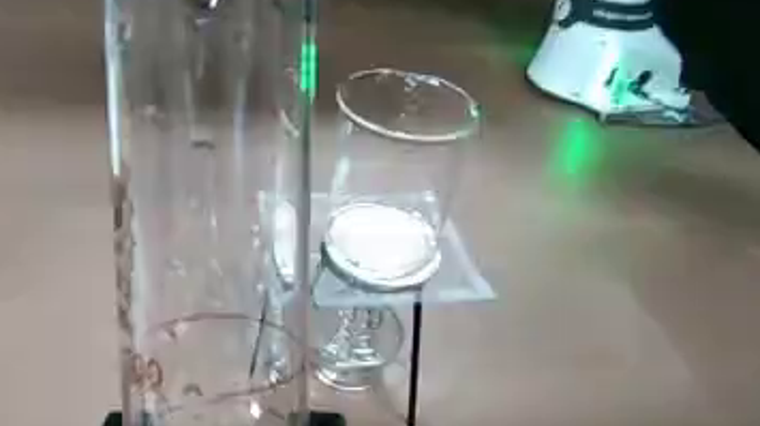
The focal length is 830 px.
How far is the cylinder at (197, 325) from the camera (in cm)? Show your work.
Physical size ≈ 2.7 cm
Opposite edges: (118, 325), (305, 325)
Size in the image = 305 - 118 = 187 px
Distance from the camera = focal length · physical size / size in the image = 830 · 2.7 / 187 = 12.0 cm
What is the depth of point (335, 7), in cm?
134.0
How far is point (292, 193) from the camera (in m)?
0.114
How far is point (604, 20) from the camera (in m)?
1.075
